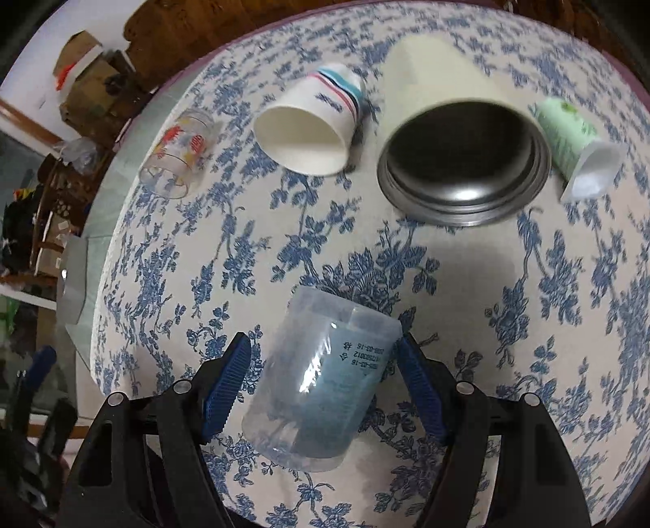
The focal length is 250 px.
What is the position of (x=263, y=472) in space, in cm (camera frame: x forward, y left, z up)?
(13.9, 4.5, -14.8)

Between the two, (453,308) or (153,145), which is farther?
(153,145)

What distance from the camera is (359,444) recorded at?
126 mm

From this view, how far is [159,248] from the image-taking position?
24.1 cm

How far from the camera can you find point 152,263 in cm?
24.0

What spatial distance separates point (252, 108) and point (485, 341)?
33.3 centimetres

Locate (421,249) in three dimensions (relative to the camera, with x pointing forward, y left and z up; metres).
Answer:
(0.144, -0.060, 0.015)

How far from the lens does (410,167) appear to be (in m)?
0.127

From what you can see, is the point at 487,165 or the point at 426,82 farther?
the point at 487,165

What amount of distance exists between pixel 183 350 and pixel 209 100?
0.386 meters

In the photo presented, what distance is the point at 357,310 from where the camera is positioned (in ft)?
0.321

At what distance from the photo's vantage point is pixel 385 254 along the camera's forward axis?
151 mm

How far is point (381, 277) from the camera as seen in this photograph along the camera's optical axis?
0.490 ft

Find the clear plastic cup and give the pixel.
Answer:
(321,386)

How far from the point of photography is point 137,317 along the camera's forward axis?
0.752 ft

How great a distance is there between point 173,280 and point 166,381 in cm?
10.2

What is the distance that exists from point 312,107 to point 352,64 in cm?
17.5

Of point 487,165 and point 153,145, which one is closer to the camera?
point 487,165
